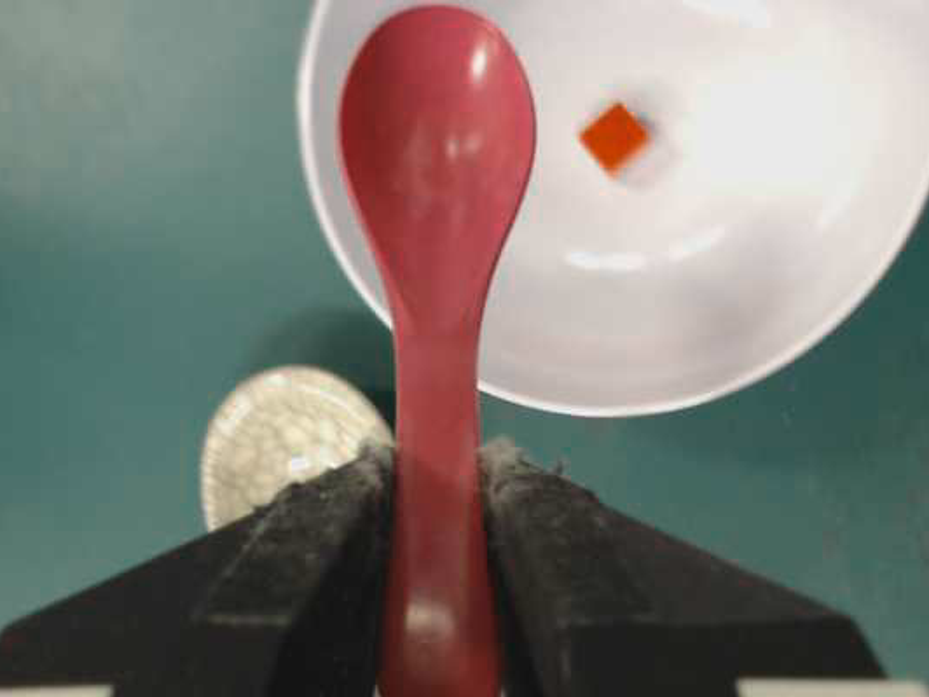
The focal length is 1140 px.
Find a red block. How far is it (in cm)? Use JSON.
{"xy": [615, 133], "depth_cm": 31.3}
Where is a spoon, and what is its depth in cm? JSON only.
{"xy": [433, 262], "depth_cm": 16.6}
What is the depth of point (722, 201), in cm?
31.6
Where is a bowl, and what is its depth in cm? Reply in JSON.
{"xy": [809, 297], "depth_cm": 27.4}
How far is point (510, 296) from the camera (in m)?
0.314
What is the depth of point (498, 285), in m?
0.315
